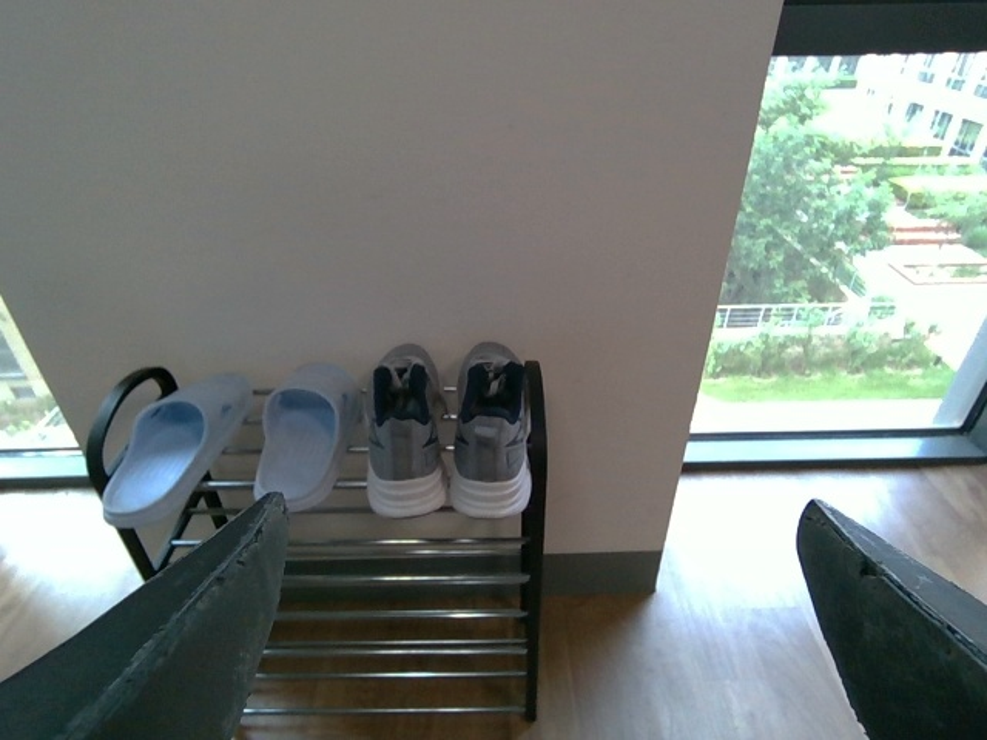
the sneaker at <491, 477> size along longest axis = 175 millimetres
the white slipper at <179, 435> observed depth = 589 millimetres
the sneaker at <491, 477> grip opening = 68 millimetres
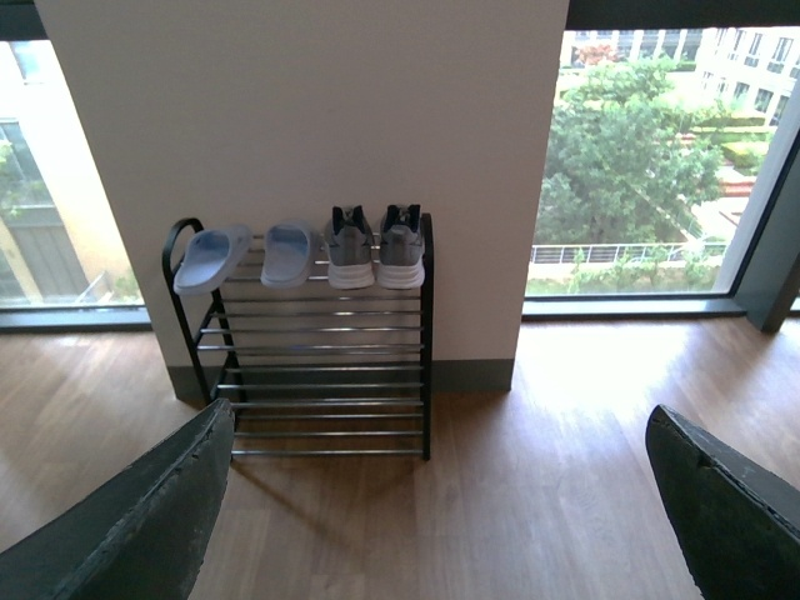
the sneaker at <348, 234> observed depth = 826 millimetres
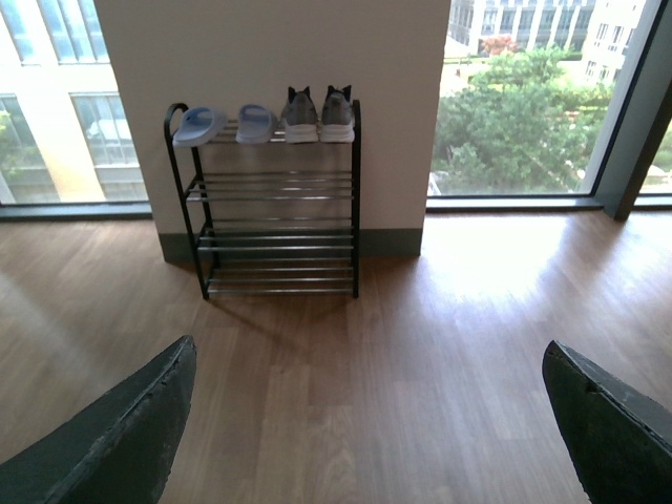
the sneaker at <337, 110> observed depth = 1064 millimetres
